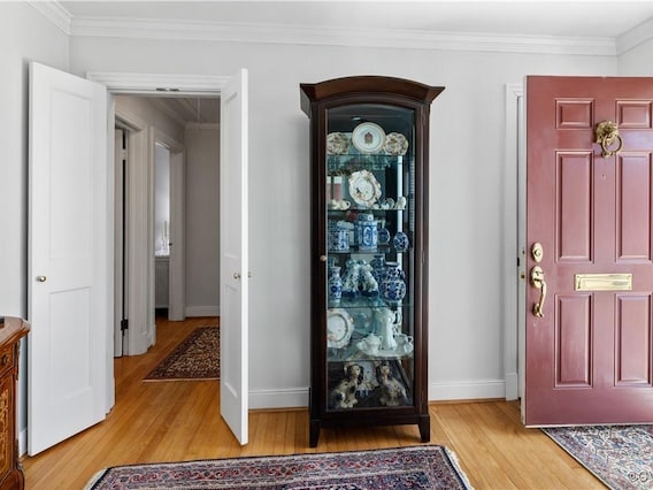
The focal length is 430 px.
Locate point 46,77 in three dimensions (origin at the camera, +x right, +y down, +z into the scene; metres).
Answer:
(-1.49, -0.89, 2.28)

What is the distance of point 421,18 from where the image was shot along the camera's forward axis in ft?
8.55

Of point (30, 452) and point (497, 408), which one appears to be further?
point (497, 408)

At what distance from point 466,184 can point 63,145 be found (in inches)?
95.9

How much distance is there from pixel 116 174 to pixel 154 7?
6.25 ft

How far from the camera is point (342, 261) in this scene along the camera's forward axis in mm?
2444

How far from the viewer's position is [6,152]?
2.15m

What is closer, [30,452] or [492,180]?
[30,452]

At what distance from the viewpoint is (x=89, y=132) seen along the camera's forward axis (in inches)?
98.6

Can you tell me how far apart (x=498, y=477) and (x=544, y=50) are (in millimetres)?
2657

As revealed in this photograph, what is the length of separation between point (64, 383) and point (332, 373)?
4.92 ft

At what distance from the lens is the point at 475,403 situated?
9.46ft

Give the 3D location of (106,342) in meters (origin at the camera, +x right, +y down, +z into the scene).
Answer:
(-1.39, 0.61, 2.70)

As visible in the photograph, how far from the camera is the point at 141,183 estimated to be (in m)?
4.09

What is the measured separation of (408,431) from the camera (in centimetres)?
247

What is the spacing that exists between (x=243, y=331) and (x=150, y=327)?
233 centimetres

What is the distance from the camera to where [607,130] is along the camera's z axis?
2.41 metres

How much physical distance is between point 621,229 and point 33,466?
11.2 feet

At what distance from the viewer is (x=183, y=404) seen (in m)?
2.87

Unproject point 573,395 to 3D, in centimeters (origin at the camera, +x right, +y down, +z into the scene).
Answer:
(144, 88, 248)

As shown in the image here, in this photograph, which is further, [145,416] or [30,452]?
[145,416]
